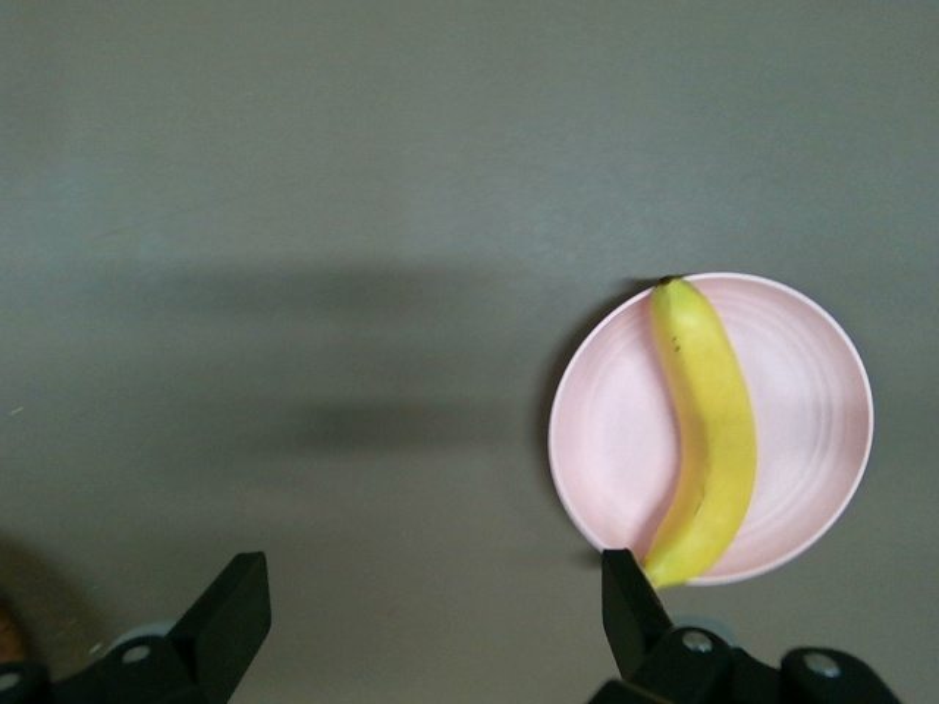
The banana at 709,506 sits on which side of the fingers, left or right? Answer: right
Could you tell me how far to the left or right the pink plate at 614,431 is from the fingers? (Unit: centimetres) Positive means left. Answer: -10.3
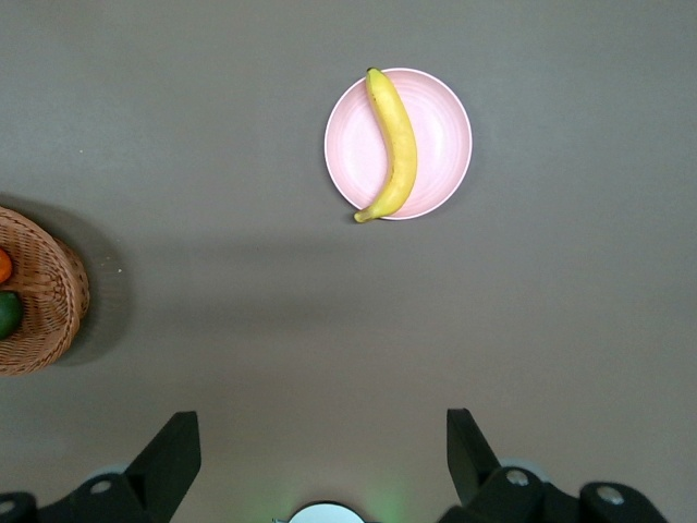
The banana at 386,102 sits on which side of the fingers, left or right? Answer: right
